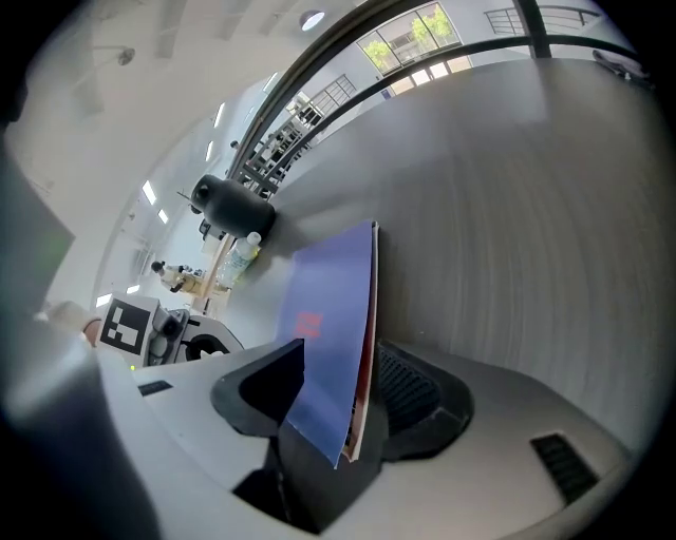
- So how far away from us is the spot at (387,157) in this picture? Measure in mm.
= 193
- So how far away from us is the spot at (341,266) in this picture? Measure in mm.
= 160
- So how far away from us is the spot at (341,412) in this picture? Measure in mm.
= 96
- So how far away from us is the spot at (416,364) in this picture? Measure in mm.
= 62
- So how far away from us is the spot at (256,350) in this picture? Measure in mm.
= 69
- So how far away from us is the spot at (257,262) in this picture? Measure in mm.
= 362
